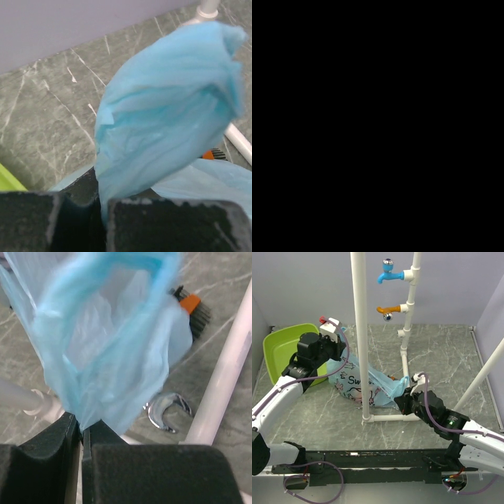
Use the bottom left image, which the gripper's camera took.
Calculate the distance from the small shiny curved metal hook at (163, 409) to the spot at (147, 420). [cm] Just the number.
2.3
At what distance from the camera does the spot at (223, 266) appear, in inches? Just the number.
12.9
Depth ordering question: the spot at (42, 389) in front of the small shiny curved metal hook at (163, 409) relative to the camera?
no
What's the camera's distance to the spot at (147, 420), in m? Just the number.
0.288
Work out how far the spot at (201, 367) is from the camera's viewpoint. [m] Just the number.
0.294
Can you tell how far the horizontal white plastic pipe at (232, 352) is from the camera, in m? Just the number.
0.265
